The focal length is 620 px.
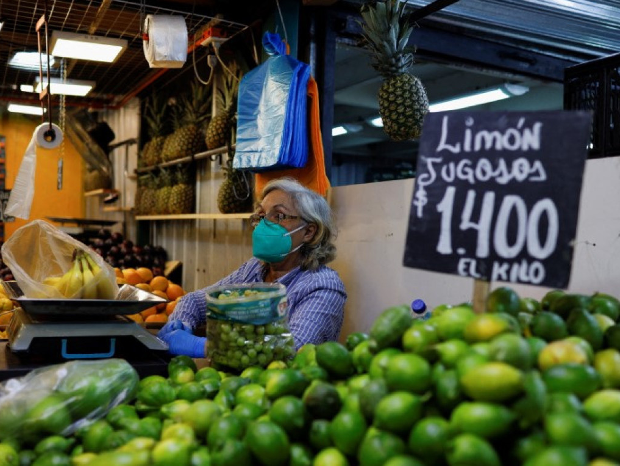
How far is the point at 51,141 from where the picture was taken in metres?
4.43

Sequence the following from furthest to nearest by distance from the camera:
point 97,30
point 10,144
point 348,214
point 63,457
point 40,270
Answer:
point 10,144, point 97,30, point 348,214, point 40,270, point 63,457

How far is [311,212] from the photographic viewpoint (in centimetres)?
312

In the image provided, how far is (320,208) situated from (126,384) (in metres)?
1.77

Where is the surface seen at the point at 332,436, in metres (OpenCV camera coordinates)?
(0.04, 0.39, 1.19)

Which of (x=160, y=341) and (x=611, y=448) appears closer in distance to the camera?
(x=611, y=448)

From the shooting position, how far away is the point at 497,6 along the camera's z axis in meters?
4.26

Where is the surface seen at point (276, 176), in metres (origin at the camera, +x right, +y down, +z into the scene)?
(-0.21, -0.36, 3.94)

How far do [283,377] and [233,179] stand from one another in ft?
10.6

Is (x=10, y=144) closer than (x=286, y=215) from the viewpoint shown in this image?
No

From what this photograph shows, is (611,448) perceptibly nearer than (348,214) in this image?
Yes

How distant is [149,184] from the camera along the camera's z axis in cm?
677

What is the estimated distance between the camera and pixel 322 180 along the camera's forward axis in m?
3.64

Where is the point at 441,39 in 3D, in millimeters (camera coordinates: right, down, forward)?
(937, -1377, 4464)

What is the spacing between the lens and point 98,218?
929 cm

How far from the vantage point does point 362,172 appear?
15.2 metres

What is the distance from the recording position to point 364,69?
7218 mm

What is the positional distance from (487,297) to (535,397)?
1.40 feet

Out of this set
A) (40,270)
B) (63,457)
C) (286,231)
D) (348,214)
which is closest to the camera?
(63,457)

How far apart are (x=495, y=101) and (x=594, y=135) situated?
603 centimetres

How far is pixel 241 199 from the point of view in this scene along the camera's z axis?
14.7 ft

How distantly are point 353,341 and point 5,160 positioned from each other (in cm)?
909

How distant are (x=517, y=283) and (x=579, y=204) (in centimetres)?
21
